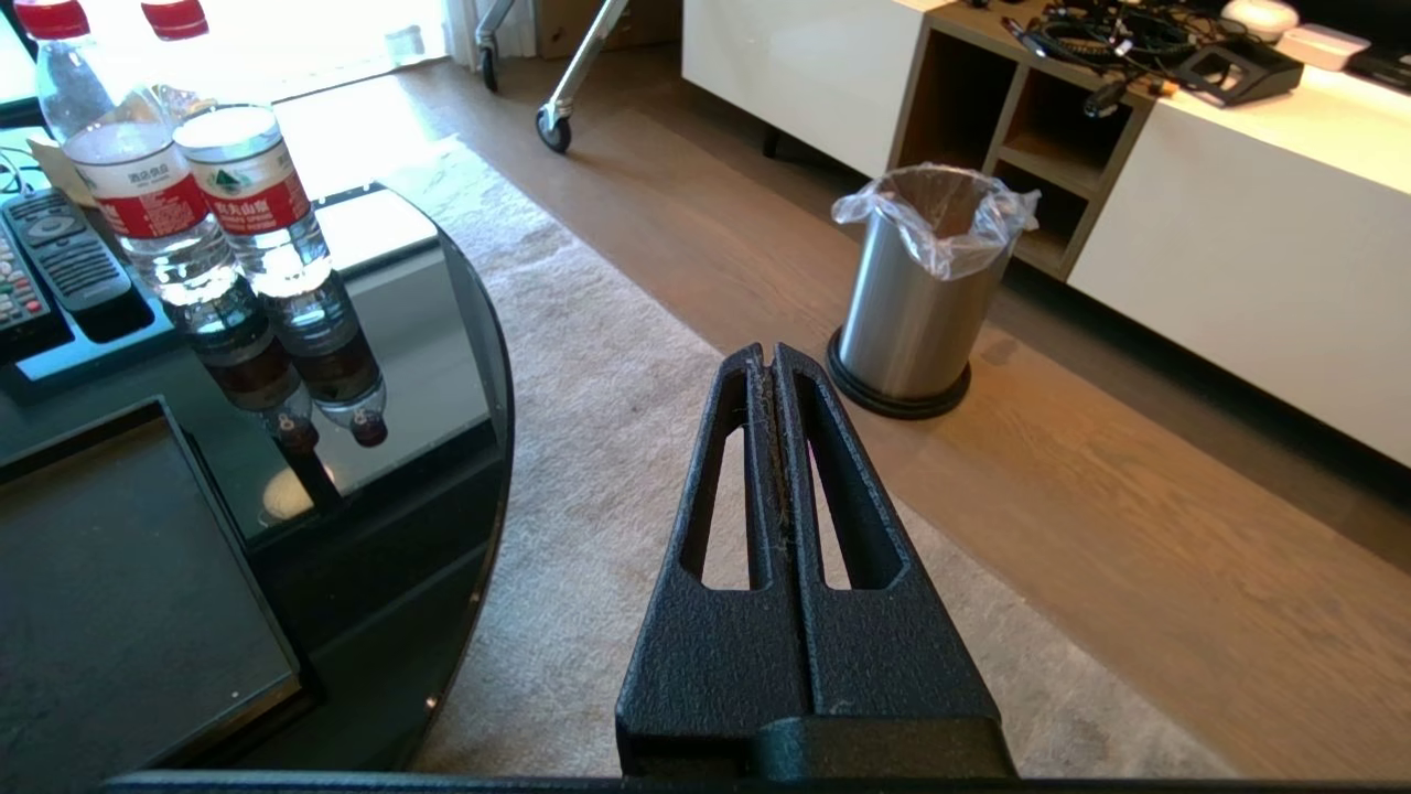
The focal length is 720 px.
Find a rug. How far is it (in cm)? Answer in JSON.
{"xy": [614, 365], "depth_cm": 114.7}
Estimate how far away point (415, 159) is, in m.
1.550
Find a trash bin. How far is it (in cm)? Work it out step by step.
Location: (913, 349)
Endpoints: (872, 411), (950, 167)
Apparent size = √((950 − 872)² + (411 − 167)²) = 256 px
Real size ≈ 36.6 cm
Distance = focal length × real size / apparent size = 720 × 36.6 / 256 = 102.9 cm
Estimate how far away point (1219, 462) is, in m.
1.051
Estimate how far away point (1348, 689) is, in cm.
83.5
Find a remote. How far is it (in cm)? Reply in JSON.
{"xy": [71, 257], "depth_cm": 57.4}
